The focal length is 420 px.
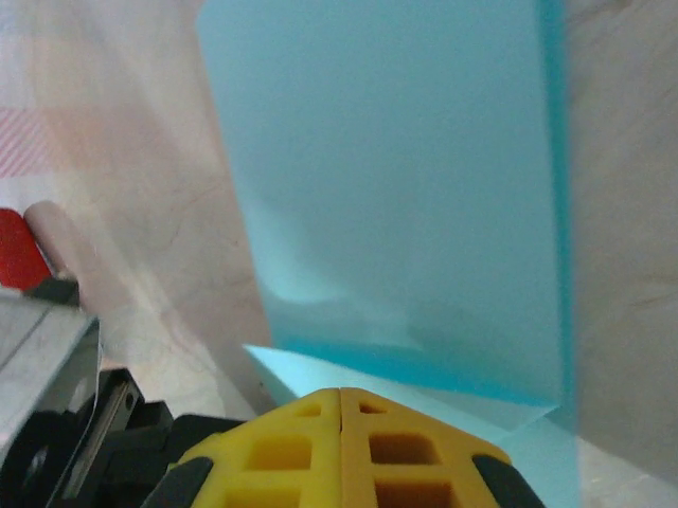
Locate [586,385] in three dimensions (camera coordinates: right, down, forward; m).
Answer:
(0.050, 0.026, 0.082)

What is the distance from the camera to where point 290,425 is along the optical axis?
7.3 centimetres

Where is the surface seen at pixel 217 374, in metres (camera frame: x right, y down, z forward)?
(-0.056, 0.057, 0.198)

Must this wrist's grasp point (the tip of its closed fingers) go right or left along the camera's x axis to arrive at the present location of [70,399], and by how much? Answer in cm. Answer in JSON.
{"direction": "left", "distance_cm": 6.8}

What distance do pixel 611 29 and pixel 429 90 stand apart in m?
0.03

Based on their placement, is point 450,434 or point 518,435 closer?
point 450,434

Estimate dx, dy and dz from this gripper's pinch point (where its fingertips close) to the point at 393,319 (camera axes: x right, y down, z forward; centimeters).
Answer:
(1.5, -1.8, 2.0)

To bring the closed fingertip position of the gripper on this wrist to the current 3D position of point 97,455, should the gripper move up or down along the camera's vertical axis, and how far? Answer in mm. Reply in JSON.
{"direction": "down", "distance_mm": 27}

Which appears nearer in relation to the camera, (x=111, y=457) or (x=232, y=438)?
(x=232, y=438)

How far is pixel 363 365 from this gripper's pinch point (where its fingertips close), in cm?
3.4

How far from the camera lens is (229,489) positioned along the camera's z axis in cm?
5.7

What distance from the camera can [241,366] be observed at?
180 millimetres

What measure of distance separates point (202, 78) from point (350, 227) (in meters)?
0.08

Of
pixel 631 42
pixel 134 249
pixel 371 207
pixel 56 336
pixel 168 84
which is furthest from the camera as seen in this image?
pixel 134 249

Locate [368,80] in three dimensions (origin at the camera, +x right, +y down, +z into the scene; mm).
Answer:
(8, -42, 99)

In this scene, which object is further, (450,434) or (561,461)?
(561,461)

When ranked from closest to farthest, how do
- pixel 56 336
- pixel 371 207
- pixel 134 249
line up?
pixel 56 336 → pixel 371 207 → pixel 134 249

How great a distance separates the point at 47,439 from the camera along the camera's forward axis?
9.8cm

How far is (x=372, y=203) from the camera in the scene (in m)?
0.11

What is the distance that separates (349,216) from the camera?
0.12 metres

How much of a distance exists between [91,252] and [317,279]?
232 mm

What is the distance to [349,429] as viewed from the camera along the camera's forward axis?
0.07 m

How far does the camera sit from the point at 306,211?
0.414 feet

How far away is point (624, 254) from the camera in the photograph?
0.07m

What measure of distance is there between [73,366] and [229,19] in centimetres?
10.8

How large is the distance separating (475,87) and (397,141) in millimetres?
21
